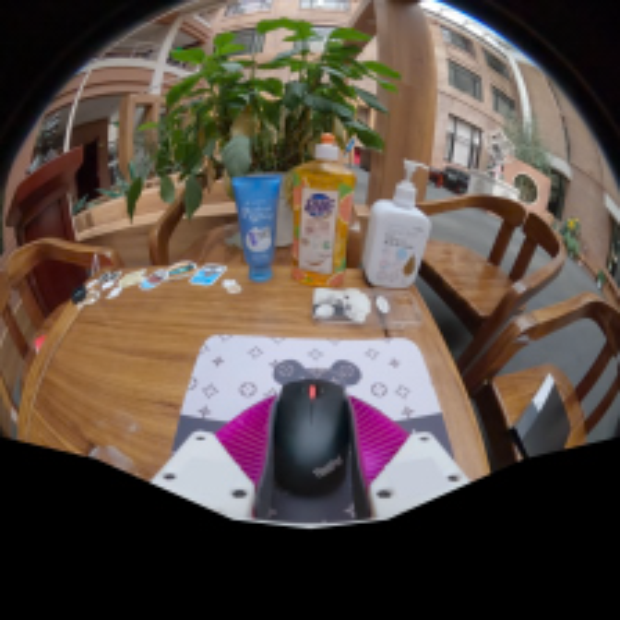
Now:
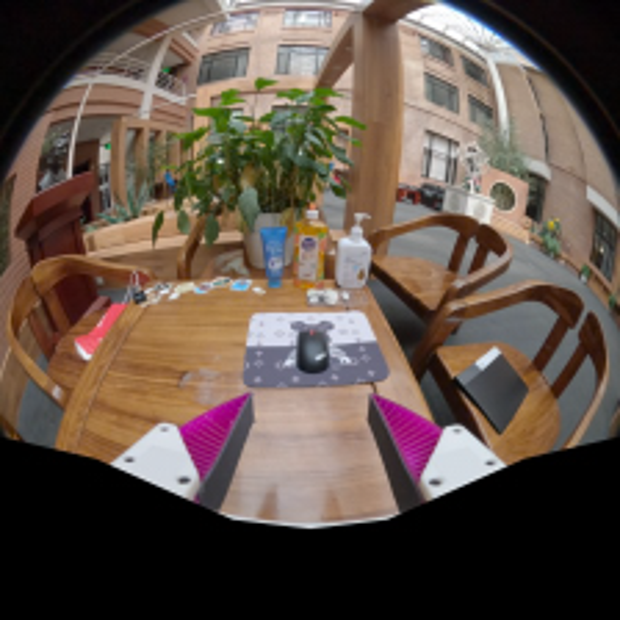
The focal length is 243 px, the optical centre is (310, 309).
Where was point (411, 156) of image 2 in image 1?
[434, 138]
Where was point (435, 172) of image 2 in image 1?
[458, 158]
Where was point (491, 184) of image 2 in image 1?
[514, 174]
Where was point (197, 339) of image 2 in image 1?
[115, 380]
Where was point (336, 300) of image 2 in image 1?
[367, 313]
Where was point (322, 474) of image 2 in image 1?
out of view
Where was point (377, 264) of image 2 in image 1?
hidden
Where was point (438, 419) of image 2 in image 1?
hidden
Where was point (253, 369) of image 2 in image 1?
hidden
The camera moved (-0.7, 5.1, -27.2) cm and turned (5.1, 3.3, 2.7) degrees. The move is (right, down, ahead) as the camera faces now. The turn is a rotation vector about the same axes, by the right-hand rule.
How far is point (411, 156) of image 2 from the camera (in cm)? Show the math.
In image 1: (434, 138)
Lens distortion: too large to triangulate
Estimated depth ≈ 553.7 cm
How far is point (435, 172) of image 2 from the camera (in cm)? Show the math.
In image 1: (458, 158)
Lens distortion: too large to triangulate
Estimated depth ≈ 579.6 cm
